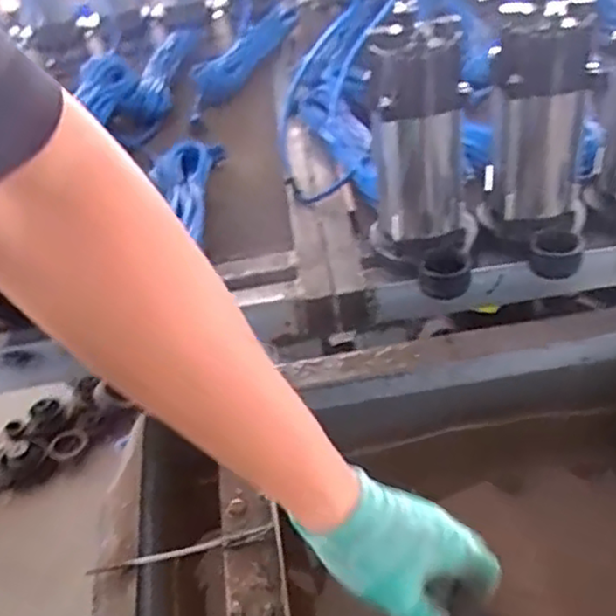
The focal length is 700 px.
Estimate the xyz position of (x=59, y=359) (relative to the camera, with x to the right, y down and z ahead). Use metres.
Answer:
(-0.268, 0.060, 0.781)

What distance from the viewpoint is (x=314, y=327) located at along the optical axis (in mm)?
790

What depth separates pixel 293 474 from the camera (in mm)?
407

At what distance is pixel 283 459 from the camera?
0.403m

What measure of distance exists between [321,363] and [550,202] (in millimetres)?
425

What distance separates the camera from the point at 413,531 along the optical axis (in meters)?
0.419

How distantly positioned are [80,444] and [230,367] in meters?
1.428

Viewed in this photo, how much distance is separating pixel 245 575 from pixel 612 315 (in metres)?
0.453

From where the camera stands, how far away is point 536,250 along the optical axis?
0.725 metres

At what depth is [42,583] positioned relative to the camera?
154.1 centimetres

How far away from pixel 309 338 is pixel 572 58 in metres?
0.381

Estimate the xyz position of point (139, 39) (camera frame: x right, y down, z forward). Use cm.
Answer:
(-31.8, -50.1, 147.8)

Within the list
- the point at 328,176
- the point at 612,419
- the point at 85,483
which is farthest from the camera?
the point at 85,483

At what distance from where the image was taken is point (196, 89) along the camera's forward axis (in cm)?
149.9

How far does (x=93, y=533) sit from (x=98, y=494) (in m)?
0.090

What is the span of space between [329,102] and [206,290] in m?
0.709

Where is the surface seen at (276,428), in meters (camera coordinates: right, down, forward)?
(-0.018, 0.071, 0.400)

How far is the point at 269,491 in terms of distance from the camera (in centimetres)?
42.4

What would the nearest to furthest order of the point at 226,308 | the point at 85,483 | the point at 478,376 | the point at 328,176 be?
the point at 226,308, the point at 478,376, the point at 328,176, the point at 85,483

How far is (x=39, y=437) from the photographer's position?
5.569 feet

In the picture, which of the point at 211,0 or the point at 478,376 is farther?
the point at 211,0
